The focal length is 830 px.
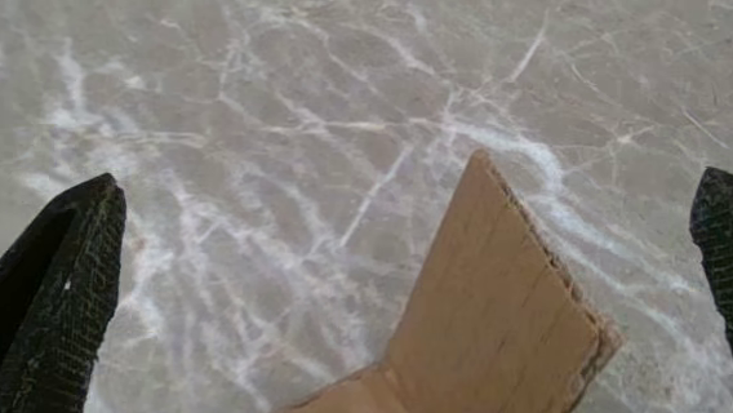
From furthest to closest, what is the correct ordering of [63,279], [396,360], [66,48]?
[66,48], [396,360], [63,279]

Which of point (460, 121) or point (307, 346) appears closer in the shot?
point (307, 346)

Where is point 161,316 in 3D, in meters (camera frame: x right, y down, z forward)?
(-0.045, 0.024, 0.182)

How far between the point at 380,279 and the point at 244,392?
0.038 meters

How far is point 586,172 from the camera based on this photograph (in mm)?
191

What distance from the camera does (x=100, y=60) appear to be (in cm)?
22.9

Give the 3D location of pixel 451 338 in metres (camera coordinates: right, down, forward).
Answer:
(0.014, 0.023, 0.143)

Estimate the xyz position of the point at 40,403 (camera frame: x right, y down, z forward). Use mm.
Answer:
(-33, 20, 82)

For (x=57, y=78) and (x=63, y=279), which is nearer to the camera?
(x=63, y=279)

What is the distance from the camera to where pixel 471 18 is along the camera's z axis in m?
0.223

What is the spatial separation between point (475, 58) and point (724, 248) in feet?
0.387

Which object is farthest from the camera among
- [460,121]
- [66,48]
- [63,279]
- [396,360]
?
[66,48]

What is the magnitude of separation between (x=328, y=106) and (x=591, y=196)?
0.068 meters

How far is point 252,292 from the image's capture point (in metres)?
0.183

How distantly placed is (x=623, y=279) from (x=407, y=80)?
0.074 metres

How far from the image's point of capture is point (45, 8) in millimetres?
244

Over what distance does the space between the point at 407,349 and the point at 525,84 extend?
82 mm

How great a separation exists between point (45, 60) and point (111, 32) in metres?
0.020

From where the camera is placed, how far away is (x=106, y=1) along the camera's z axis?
242mm

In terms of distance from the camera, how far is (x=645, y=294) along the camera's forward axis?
0.173 meters

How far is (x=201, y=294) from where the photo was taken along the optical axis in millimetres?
184

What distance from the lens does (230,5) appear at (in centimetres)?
23.5

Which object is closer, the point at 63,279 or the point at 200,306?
the point at 63,279
